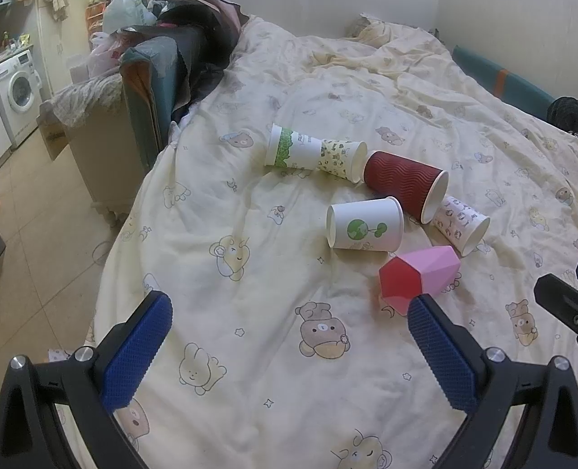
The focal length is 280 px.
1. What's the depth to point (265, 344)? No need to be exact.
25cm.
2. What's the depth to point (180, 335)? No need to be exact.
22cm.
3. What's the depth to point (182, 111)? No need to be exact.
56cm.
